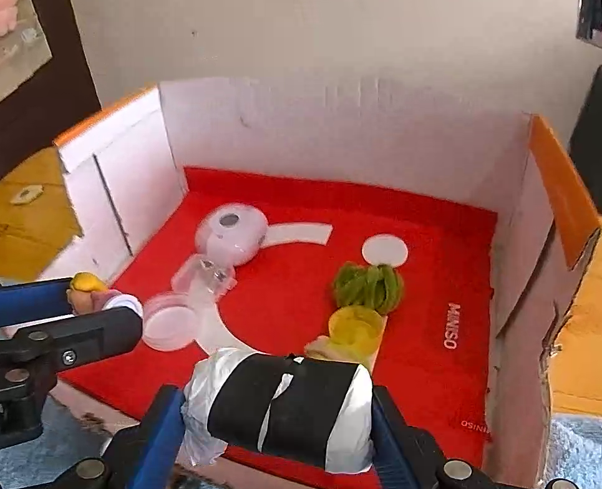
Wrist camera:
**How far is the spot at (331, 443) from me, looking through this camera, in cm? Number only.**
9.3

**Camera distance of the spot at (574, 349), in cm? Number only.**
20.1

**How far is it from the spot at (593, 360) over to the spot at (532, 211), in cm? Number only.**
11.0

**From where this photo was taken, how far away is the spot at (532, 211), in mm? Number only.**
194

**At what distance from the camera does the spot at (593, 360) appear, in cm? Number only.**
19.3

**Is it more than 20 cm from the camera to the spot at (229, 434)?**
no

